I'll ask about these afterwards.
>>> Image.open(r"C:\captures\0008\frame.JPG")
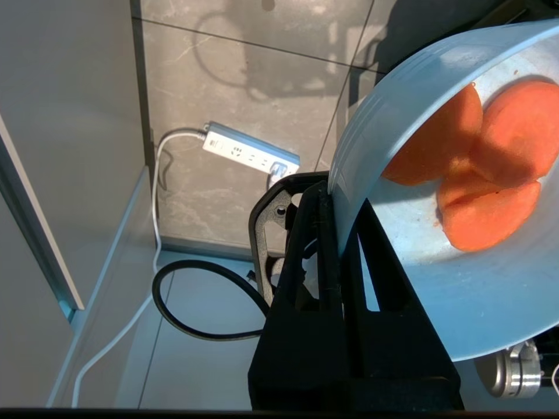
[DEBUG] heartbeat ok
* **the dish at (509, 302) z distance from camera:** 0.146 meters
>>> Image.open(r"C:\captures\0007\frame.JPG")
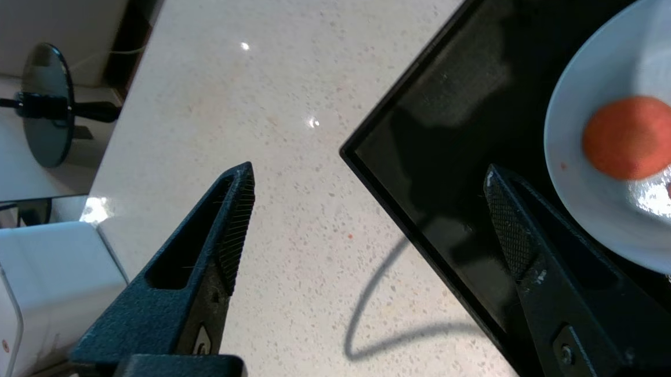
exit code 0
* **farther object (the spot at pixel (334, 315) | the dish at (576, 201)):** The spot at pixel (334, 315)
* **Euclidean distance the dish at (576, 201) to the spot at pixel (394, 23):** 0.182 meters
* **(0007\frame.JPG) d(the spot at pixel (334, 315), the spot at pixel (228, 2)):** 0.322 meters
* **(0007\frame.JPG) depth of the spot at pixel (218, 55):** 0.392 meters
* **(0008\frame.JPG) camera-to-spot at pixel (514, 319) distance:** 0.142 meters
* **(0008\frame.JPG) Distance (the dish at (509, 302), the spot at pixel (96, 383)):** 0.656 meters
